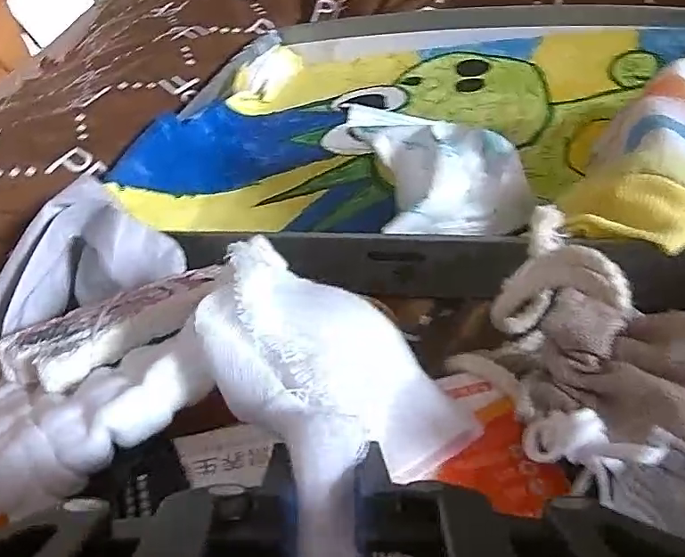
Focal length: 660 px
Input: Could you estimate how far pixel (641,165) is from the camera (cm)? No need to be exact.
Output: 22 centimetres
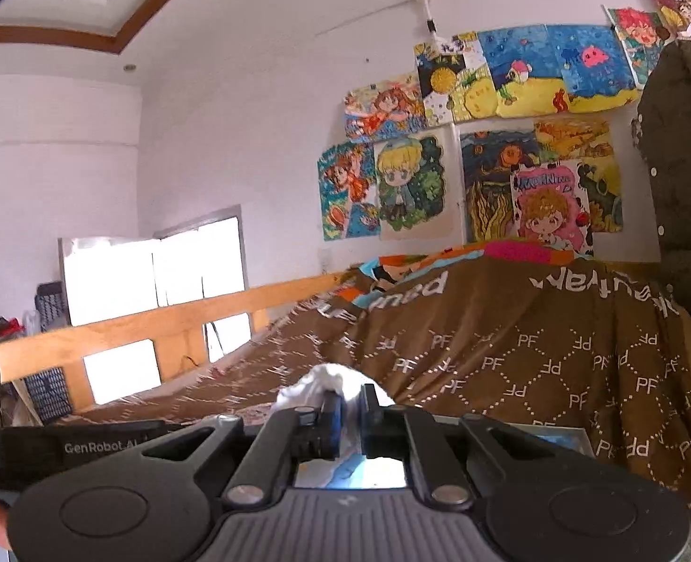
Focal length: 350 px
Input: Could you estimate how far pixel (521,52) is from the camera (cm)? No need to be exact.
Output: 88 centimetres
